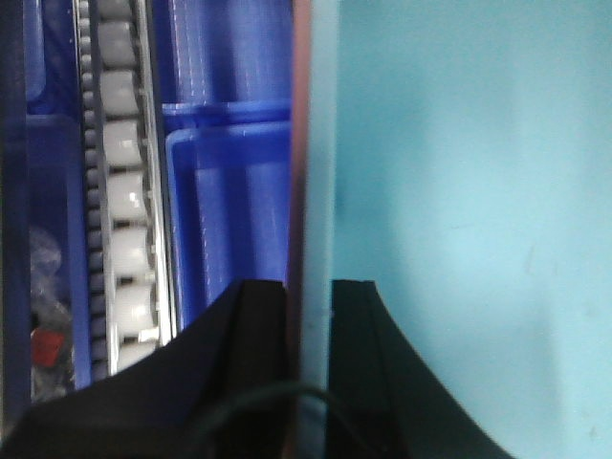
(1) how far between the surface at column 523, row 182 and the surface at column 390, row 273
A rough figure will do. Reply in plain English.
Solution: The direct distance between the surface at column 523, row 182 and the surface at column 390, row 273 works out to 7 centimetres.
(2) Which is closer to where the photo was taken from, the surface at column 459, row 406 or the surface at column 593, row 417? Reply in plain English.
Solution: In the depth comparison of the surface at column 459, row 406 and the surface at column 593, row 417, the closer one is the surface at column 459, row 406.
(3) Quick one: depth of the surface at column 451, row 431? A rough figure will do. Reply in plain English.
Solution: From where the picture was taken, the surface at column 451, row 431 is about 7 centimetres away.
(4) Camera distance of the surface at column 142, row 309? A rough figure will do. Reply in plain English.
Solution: Measured from the camera, the surface at column 142, row 309 is 33 centimetres away.
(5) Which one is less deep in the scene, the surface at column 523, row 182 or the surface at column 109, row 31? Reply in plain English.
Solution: For the surface at column 523, row 182 versus the surface at column 109, row 31, closer to the camera is the surface at column 523, row 182.
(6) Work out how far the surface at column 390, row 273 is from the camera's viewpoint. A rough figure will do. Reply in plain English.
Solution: The surface at column 390, row 273 sits 20 centimetres from the camera.
